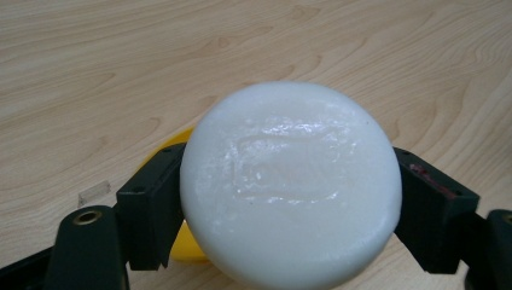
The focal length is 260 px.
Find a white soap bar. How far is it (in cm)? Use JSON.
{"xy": [292, 184], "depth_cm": 7.0}
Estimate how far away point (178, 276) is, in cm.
16.1
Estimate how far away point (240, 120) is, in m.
0.08
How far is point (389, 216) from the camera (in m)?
0.07
